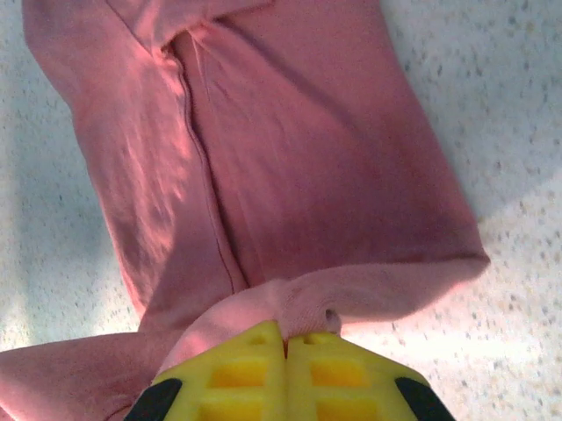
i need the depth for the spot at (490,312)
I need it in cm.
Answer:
17.8
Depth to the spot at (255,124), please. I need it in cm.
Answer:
22.1
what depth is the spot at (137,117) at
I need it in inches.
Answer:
10.4
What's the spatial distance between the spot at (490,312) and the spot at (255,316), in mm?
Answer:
141
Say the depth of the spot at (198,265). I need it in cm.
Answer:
25.2
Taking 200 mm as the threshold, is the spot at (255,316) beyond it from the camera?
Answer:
no
